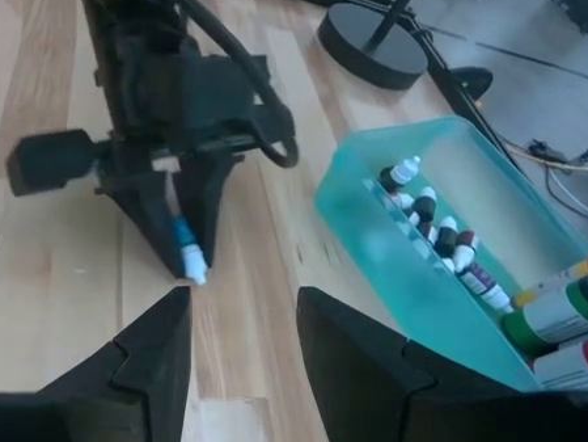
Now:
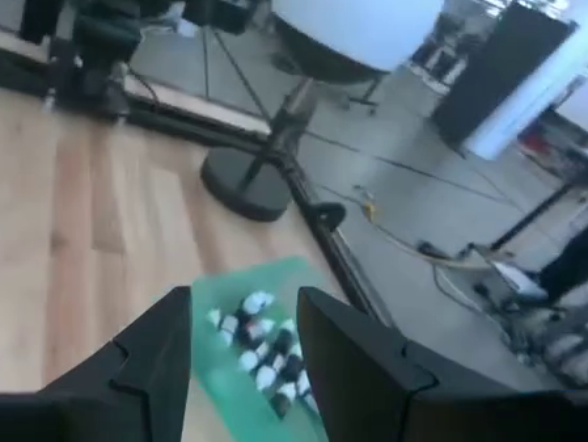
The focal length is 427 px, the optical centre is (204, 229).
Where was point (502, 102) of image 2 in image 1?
out of view
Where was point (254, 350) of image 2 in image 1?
[407, 218]
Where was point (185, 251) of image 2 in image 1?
[313, 116]
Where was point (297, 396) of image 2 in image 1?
[455, 273]
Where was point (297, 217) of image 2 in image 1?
[431, 86]
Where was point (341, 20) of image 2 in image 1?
out of view
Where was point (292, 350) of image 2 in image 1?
[443, 223]
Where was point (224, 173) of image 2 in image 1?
[350, 32]
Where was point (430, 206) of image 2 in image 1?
[547, 101]
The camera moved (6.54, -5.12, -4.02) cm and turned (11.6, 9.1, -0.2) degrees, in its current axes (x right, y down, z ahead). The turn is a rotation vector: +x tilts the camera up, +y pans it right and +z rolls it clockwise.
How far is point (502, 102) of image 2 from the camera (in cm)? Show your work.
Same point in image 1: out of view, so can't triangulate
Estimated depth ≈ 472.9 cm
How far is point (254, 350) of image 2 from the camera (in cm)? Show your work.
Same point in image 1: (407, 218)
Lens distortion: small
Without the rotation = (407, 218) rotated by (-11.6, -9.1, 0.2) degrees = (331, 304)
Parallax in x = 331 - 254 = 77 px
Pixels from centre = 331 - 204 = 127 px
Depth = (focal length × move right - pixels from centre × move ahead) / parallax = (427 × 6.54 - 127 × (-4.02)) / 77 = (2792.58 - (-510.54)) / 77 = 3303.12 / 77 = 42.9 cm
